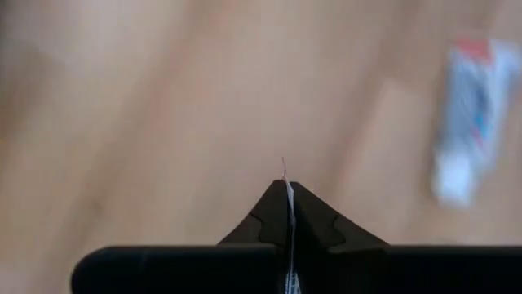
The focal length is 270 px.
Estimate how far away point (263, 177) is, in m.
0.164
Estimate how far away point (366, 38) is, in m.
0.171
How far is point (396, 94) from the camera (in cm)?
16.8
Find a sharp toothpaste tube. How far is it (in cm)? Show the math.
Location: (484, 60)
Opposite edges: (462, 206), (487, 40)
Span in pixels = √((487 - 462)² + (206 - 40)²) = 168 px
Physical span ≈ 10.8 cm
Distance = focal length · physical span / span in pixels = 270 · 10.8 / 168 = 17.4 cm
